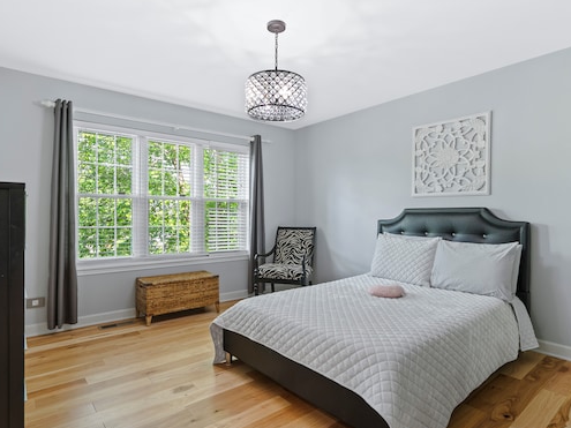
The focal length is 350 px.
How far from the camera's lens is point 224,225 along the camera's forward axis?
4.65 m

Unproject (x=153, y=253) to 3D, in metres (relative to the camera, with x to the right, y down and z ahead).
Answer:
(-1.54, 0.46, 4.04)

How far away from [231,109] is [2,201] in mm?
3375

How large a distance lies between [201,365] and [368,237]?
7.98ft

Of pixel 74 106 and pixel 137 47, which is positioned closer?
pixel 137 47

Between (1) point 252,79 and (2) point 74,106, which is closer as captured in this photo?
(1) point 252,79

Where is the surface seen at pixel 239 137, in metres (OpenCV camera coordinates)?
(-0.62, -1.02, 4.64)

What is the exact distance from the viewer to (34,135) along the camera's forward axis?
129 inches

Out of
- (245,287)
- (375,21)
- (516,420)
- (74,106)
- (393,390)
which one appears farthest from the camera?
(245,287)

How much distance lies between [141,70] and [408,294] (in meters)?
3.10

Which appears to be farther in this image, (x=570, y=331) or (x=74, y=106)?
(x=74, y=106)

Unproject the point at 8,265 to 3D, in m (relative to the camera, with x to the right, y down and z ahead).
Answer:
(-0.99, 0.18, 1.22)

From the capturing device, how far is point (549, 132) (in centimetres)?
292

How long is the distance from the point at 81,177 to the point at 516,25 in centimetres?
403

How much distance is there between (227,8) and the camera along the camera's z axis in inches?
87.9

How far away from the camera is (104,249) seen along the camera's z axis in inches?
146

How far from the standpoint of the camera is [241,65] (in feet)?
10.1

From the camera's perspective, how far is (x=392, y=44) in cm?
271

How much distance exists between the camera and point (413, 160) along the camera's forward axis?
378cm

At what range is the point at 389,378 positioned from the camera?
1.65m

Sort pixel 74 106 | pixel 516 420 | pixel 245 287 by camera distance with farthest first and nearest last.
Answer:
pixel 245 287
pixel 74 106
pixel 516 420

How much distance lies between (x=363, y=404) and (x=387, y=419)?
0.19 metres

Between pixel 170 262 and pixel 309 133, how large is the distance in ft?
8.62
